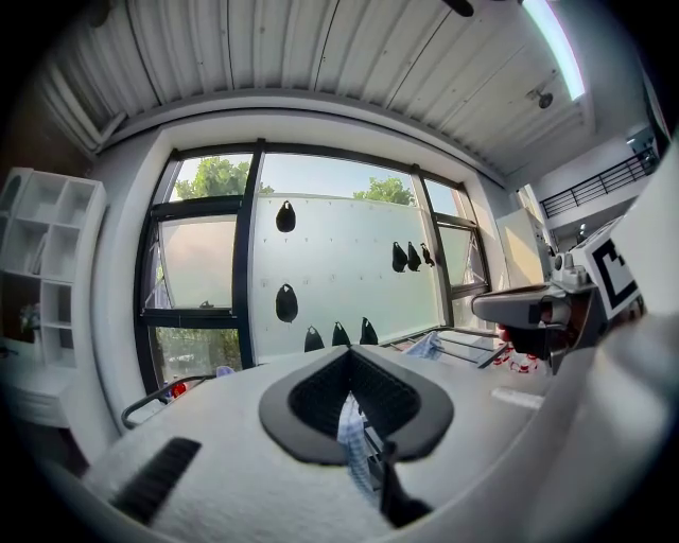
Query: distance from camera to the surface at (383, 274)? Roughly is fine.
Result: Roughly 129 cm.
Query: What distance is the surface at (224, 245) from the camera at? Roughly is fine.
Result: Roughly 105 cm.
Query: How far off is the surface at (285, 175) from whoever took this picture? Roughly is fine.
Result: Roughly 122 cm.
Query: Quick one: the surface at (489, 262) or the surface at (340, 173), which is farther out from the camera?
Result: The surface at (489, 262).
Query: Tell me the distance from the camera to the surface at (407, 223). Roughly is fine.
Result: Roughly 148 cm.
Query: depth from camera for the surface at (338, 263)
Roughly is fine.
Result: Roughly 120 cm.
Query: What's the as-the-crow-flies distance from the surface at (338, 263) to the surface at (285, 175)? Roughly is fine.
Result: Roughly 90 cm.
